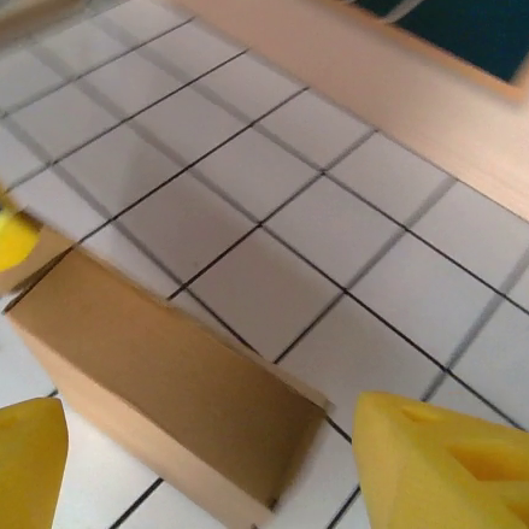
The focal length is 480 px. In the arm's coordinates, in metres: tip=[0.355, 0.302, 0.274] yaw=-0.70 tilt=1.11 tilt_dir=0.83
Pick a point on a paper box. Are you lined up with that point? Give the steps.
Paper box: at (162, 365)
Where the gripper would land if lowered vertically: below the picture
Offset right in the picture ≈ -0.010 m
Offset up in the picture ≈ 0.056 m
Picture right, in the arm's axes = (cos(yaw), sin(yaw)) = (cos(-0.70), sin(-0.70)) = (0.765, -0.644)
Picture up, in the arm's axes = (-sin(yaw), cos(yaw)) = (0.644, 0.765)
Move = offset right · picture right + offset up · picture up = -0.010 · (0.765, -0.644) + 0.056 · (0.644, 0.765) = (0.028, 0.049) m
New position = tip + move = (0.355, 0.302) + (0.028, 0.049) = (0.383, 0.351) m
Distance to move = √(0.028² + 0.049²) = 0.056 m
Lined up (within 0.02 m)? 0.056 ≥ 0.02, so no
